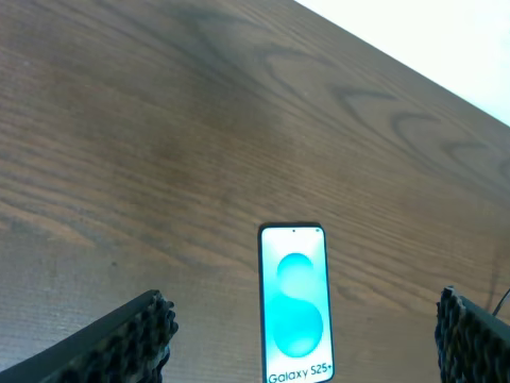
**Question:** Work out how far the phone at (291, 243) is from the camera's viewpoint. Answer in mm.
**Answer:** 358

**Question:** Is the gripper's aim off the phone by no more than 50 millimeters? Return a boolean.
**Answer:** false

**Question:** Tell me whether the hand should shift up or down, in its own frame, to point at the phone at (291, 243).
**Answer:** down

